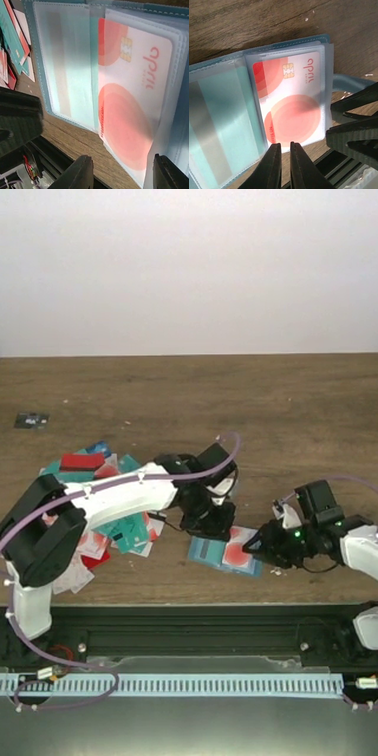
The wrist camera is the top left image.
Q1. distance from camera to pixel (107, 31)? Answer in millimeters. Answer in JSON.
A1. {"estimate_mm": 106}

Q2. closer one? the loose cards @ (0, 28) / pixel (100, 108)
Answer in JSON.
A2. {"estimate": "pixel (100, 108)"}

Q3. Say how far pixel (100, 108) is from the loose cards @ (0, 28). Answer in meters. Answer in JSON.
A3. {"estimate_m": 0.254}

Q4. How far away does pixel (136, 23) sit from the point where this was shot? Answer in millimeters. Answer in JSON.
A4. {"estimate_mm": 86}

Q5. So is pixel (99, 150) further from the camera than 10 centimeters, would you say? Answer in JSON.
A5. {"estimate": true}

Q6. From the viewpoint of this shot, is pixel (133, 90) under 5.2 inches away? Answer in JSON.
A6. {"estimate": true}

